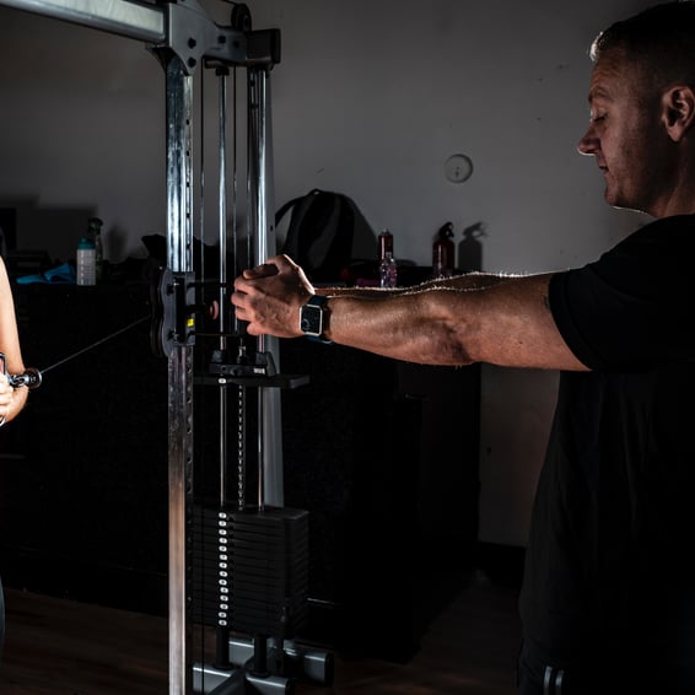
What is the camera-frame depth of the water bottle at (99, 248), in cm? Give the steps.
Edges: (93, 217), (97, 283)
Real span across the view ≈ 26.5 cm
Apparent span = √((97 − 93)² + (283 − 217)²) = 66 px
Focal length ≈ 1010 px
Distance from the camera = focal length × real span ÷ apparent span = 1010 × 26.5 ÷ 66 = 405.5 cm
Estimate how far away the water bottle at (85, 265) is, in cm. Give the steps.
Edges: (86, 238), (86, 286)
Real span across the view ≈ 17.4 cm
Apparent span = 286 − 238 = 48 px
Distance from the camera = focal length × real span ÷ apparent span = 1010 × 17.4 ÷ 48 = 366.1 cm
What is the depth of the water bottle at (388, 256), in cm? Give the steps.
Edges: (387, 230), (388, 289)
Real span across the view ≈ 19.8 cm
Apparent span = √((388 − 387)² + (289 − 230)²) = 59 px
Distance from the camera = focal length × real span ÷ apparent span = 1010 × 19.8 ÷ 59 = 338.9 cm
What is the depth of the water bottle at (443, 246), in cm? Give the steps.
Edges: (444, 223), (443, 278)
Real span across the view ≈ 19.6 cm
Apparent span = √((444 − 443)² + (278 − 223)²) = 55 px
Distance from the camera = focal length × real span ÷ apparent span = 1010 × 19.6 ÷ 55 = 359.9 cm
